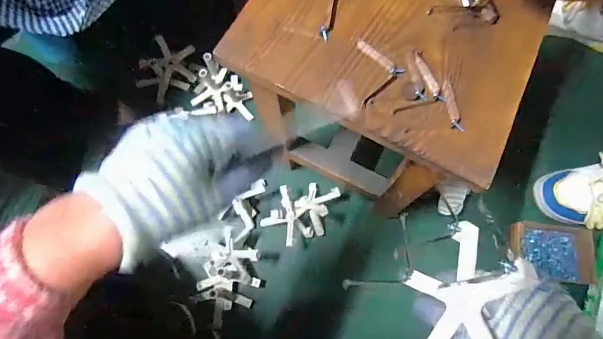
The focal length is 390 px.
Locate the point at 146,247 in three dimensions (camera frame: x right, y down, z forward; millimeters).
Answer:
(-94, 46, 247)

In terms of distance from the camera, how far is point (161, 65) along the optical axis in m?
0.784

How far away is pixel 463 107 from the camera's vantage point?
36.9 cm

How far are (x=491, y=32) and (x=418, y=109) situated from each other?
125mm

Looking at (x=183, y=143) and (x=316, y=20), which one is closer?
(x=183, y=143)

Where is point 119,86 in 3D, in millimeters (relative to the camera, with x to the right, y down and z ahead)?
(-351, -164, 764)

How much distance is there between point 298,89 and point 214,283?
470 mm

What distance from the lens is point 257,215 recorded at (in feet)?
2.468

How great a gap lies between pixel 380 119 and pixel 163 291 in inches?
18.01

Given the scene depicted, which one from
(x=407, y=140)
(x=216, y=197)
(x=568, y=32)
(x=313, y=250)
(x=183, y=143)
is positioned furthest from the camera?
(x=568, y=32)

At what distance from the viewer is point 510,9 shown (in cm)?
39.6

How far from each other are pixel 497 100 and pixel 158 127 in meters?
0.310

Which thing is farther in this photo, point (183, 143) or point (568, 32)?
point (568, 32)

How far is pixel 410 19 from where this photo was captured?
39.5 centimetres

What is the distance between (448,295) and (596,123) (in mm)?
769

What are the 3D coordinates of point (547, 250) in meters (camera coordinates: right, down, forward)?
(0.464, 0.151, 0.725)

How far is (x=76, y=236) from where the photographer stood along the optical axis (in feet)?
0.803

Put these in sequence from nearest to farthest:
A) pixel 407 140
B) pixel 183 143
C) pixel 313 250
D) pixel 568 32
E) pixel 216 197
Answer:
1. pixel 183 143
2. pixel 216 197
3. pixel 407 140
4. pixel 313 250
5. pixel 568 32

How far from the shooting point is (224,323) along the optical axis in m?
0.711

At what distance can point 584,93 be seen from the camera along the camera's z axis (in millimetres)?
836

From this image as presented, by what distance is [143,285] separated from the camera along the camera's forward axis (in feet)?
2.029

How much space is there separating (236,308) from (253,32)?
510 millimetres

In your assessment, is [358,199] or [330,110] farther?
[358,199]
